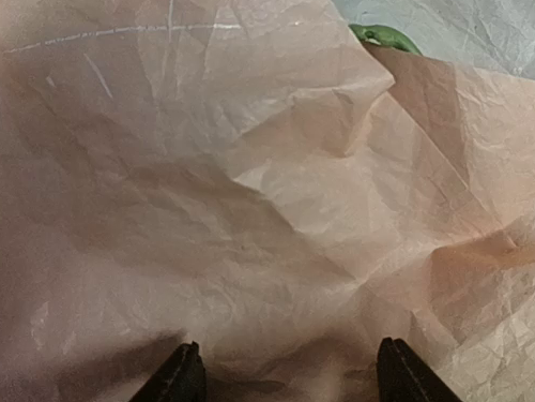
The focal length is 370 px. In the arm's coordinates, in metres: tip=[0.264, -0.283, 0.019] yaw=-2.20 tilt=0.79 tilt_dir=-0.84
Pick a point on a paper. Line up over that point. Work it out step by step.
Paper: pixel (187, 163)
Going straight down, the gripper lands at: (291, 358)
Gap right in the picture ~ -0.030 m
Gap up in the picture ~ 0.053 m
Picture right, in the arm's axes = (cos(yaw), sin(yaw)) = (cos(-2.20), sin(-2.20)) = (-0.589, -0.808)
Picture up, in the arm's axes = (-sin(yaw), cos(yaw)) = (0.808, -0.589)
Move = gap right * picture right + gap up * picture up = -0.030 * (-0.589, -0.808) + 0.053 * (0.808, -0.589) = (0.060, -0.007) m
Goal = tip + move = (0.264, -0.283) + (0.060, -0.007) = (0.324, -0.290) m
Distance to move = sqrt(0.060**2 + (-0.007)**2) = 0.060 m
Lined up to begin with (within 0.02 m)? 0.060 >= 0.02, so no
